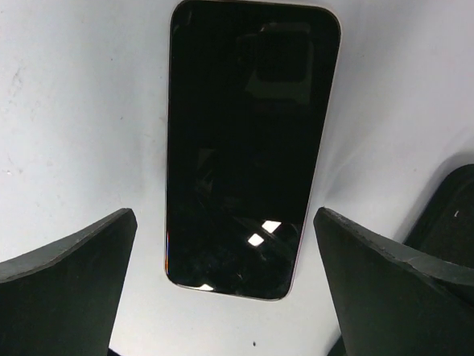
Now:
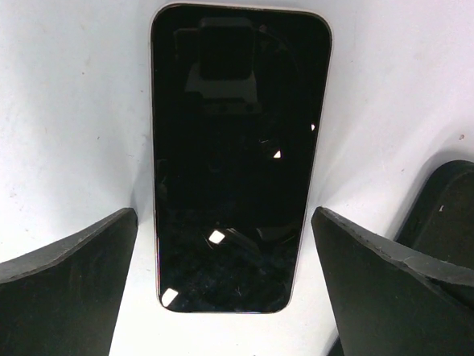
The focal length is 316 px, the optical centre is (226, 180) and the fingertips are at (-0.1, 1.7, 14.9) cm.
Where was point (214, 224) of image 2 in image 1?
[220, 207]
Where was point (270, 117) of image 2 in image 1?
[278, 109]
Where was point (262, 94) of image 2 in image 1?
[271, 87]
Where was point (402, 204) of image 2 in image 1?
[414, 205]
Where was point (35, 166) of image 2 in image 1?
[68, 139]
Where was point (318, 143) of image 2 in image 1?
[324, 142]
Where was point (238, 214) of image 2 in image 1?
[243, 203]
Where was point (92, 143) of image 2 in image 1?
[116, 122]
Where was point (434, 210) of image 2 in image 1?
[444, 214]
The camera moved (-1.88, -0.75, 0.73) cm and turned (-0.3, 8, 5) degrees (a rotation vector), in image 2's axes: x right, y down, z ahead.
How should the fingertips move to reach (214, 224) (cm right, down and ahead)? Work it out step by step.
In image 1: (220, 207)
Lens distortion: small
Without the rotation = (220, 207) rotated by (0.3, -8, -5) degrees = (178, 208)
Disparity in x = 178 - 214 = -36 px
Pixels from centre = 178 - 226 = -48 px
Depth = (focal length * move right - pixels from centre * move ahead) / disparity = (316 * (-1.88) - (-48) * 0.73) / (-36) = (-594.08 - (-35.04)) / (-36) = -559.04 / (-36) = 15.5 cm
Right of the camera = (x - centre x) * depth / focal length = (214 - 226) * 15.5 / 316 = -0.6 cm
Down from the camera = (y - centre y) * depth / focal length = (224 - 180) * 15.5 / 316 = 2.2 cm
Offset = (right, down, depth) - fingertips = (-0.6, 2.2, 15.5) - (-0.1, 1.7, 14.9) = (-0.5, 0.5, 0.6) cm
Between the fingers? yes
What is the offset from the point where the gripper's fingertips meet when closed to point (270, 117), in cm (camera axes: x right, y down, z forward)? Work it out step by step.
In image 1: (278, 109)
Lens distortion: small
Without the rotation = (278, 109) rotated by (0.3, -8, -5) degrees = (227, 106)
Disparity in x = 227 - 270 = -43 px
Pixels from centre = 227 - 226 = 1 px
Depth = (focal length * move right - pixels from centre * move ahead) / disparity = (316 * (-1.88) - 1 * 0.73) / (-43) = (-594.08 - 0.73) / (-43) = -594.81 / (-43) = 13.8 cm
Right of the camera = (x - centre x) * depth / focal length = (270 - 226) * 13.8 / 316 = 1.9 cm
Down from the camera = (y - centre y) * depth / focal length = (117 - 180) * 13.8 / 316 = -2.8 cm
Offset = (right, down, depth) - fingertips = (1.9, -2.8, 13.8) - (-0.1, 1.7, 14.9) = (2.0, -4.5, -1.1) cm
Between the fingers? no
